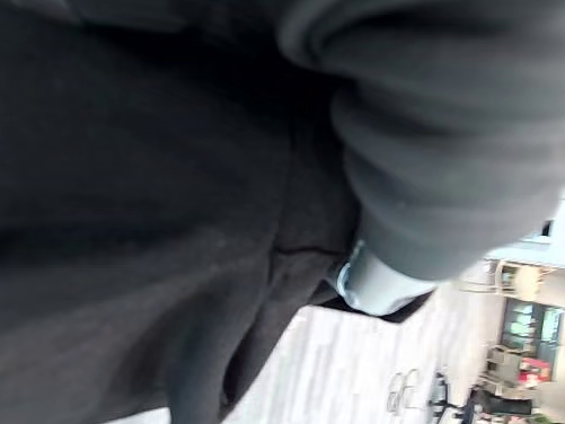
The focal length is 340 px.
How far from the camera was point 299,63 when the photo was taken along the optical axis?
0.252 ft

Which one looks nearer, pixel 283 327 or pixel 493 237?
pixel 493 237

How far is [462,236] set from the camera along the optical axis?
0.285 feet

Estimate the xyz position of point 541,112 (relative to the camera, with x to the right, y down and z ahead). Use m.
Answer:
(0.047, -0.018, 0.061)

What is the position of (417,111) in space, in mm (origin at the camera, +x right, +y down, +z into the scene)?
(27, -20, 70)

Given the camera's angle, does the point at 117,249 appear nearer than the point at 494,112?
No

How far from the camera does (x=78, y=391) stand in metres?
0.09

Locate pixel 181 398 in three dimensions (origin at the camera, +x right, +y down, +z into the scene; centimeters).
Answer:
(-3.0, 5.6, 10.0)

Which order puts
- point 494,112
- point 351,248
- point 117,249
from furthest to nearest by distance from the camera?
point 351,248
point 117,249
point 494,112

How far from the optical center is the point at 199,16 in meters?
0.09

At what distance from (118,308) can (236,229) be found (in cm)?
3.5

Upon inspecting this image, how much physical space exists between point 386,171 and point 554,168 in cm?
3.4

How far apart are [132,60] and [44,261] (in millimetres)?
54

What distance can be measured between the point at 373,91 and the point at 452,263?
5.3 cm

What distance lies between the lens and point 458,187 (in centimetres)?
7.5

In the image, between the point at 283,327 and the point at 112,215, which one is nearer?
the point at 112,215

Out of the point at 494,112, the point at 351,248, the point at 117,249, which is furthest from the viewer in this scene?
the point at 351,248

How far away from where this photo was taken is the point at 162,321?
95mm

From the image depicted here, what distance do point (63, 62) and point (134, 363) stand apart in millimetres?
80

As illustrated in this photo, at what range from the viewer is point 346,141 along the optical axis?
0.281 feet

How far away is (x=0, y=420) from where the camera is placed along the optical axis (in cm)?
8.2

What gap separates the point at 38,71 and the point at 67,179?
0.084 ft

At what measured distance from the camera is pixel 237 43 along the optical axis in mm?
93
